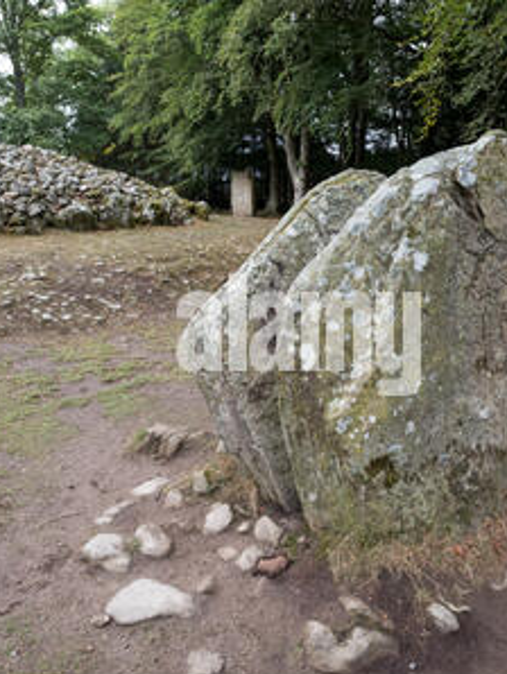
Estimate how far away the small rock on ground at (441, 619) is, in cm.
220.1
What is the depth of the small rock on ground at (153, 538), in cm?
284.2
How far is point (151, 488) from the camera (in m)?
3.414
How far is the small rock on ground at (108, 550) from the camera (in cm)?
277.9
